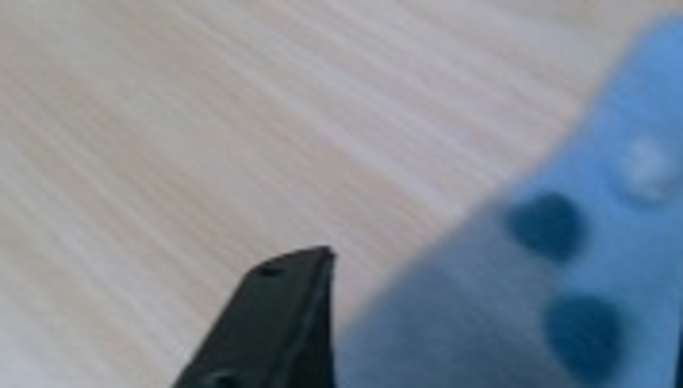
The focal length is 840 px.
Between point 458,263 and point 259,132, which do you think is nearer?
point 458,263

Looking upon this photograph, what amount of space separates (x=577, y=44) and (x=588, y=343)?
0.059 metres

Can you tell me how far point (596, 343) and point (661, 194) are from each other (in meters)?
0.030

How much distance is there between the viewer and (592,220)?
14.4cm

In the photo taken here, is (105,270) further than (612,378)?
Yes

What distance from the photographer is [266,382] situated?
0.236 ft

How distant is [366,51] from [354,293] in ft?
0.166

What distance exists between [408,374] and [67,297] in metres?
0.067

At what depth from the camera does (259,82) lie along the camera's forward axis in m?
0.172

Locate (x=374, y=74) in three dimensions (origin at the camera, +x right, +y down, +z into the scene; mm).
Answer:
(7, -23, 167)

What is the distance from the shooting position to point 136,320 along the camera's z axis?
15.7 centimetres

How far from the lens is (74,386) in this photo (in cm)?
15.4

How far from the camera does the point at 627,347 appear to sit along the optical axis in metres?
0.133

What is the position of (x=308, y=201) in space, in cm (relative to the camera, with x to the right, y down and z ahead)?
(-0.6, 0.2, 15.8)

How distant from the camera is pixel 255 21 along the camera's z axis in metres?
0.179

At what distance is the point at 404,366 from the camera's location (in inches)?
5.55

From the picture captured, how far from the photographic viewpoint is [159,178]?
168 millimetres

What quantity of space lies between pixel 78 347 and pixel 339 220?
2.10 inches

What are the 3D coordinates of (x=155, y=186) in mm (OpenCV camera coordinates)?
(-36, -1, 168)

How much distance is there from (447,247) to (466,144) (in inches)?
0.82

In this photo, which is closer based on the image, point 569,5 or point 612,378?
point 612,378
